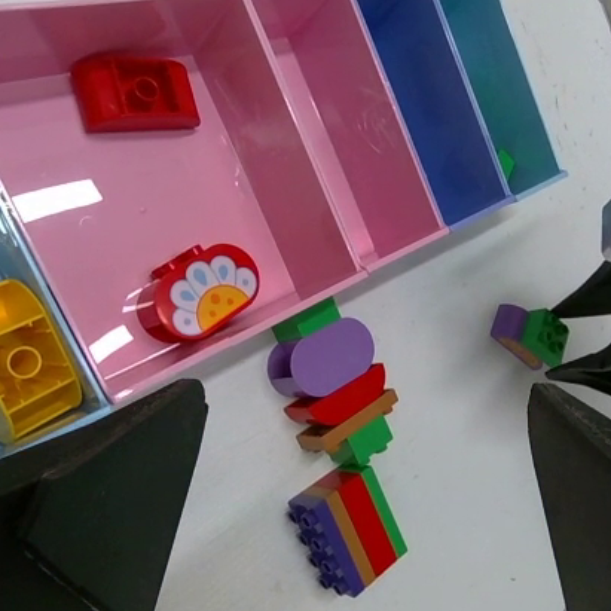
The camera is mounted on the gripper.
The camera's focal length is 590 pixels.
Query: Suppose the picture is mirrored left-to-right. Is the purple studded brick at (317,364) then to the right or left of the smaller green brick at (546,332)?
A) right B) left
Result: A
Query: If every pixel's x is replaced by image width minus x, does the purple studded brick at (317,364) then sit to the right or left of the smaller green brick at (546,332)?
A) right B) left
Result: A
